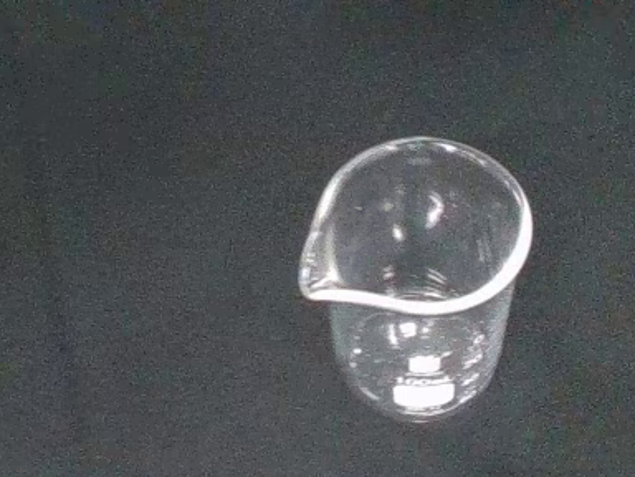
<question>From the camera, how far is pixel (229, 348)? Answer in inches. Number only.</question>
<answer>13.2</answer>
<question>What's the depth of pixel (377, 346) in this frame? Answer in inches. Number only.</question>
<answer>11.1</answer>
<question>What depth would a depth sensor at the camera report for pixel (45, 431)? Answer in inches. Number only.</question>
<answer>12.7</answer>
